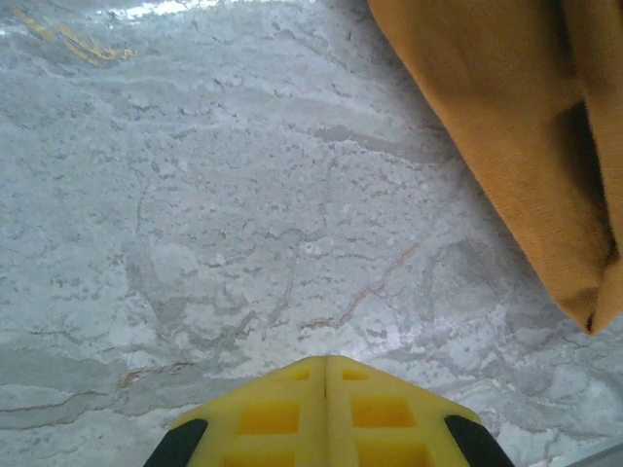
**Question:** Along the viewing direction, how far away is the point at [186, 418]?
A. 64 mm
B. 136 mm
C. 30 mm
**Answer:** A.

**Question:** How far is the point at [470, 297] from where the picture was taken?
A. 131 mm
B. 271 mm
**Answer:** A.

**Question:** Tell me the distance from the viewpoint to the point at [322, 59].
A. 197 mm
B. 120 mm
**Answer:** B.

**Question:** Find the distance between the point at [413, 169] and the camera.
A. 51 mm
B. 33 mm
C. 81 mm
D. 126 mm
**Answer:** D.

**Question:** Report the depth value at the point at [300, 252].
A. 120 mm
B. 228 mm
**Answer:** A.

**Question:** Find the distance between the point at [374, 23] and the camera.
A. 79 mm
B. 124 mm
**Answer:** B.

**Question:** Estimate how far from the lens the point at [493, 405] is.
A. 92 mm
B. 191 mm
C. 133 mm
D. 64 mm
**Answer:** C.

